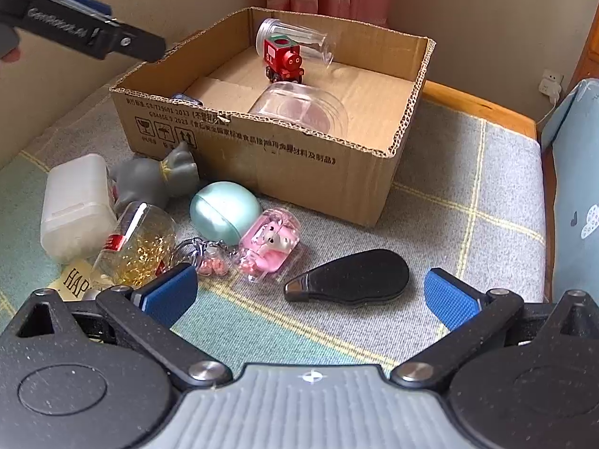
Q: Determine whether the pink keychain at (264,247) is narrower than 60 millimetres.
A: Yes.
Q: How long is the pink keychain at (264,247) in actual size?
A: Roughly 54 millimetres.
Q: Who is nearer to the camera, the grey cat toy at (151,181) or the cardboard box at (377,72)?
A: The grey cat toy.
